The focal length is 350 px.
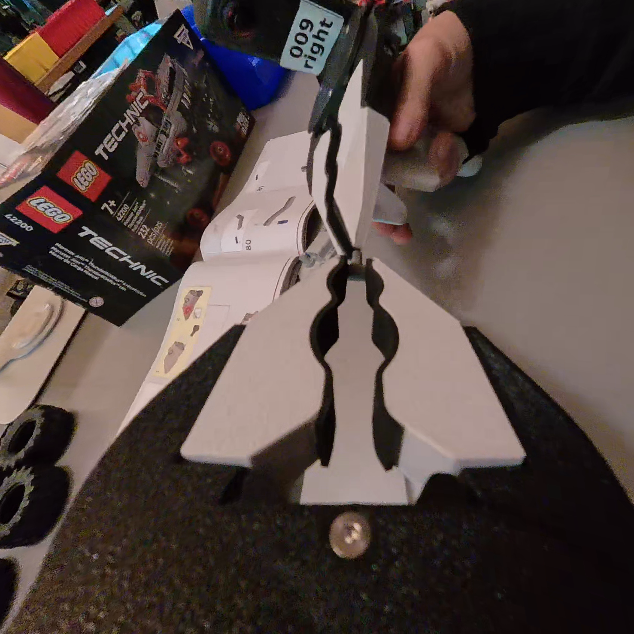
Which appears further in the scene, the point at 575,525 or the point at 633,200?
the point at 633,200

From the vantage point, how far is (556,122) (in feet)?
0.78

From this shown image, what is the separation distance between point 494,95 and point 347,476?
25.5 cm

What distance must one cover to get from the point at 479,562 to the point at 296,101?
0.53 metres

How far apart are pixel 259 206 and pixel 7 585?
0.35 meters

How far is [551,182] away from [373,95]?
6.03 inches

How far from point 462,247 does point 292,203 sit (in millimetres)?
171

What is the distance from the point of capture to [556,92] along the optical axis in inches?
7.98

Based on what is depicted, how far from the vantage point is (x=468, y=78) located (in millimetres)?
198

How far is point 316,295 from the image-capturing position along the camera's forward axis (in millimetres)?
110

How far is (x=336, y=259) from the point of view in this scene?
0.13 meters

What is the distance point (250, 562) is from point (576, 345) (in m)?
0.19

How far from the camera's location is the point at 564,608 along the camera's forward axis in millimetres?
42

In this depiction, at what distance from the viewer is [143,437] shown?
73 millimetres

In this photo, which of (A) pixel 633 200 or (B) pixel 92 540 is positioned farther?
(A) pixel 633 200

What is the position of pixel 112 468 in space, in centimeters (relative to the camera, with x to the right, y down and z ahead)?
(-3.6, 2.7, 6.9)

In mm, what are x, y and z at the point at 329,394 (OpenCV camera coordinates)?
(3, 17, 78)

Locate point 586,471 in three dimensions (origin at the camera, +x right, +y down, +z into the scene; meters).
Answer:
(0.049, 0.027, 0.059)

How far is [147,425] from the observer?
0.07 m

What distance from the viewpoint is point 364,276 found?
5.76 inches
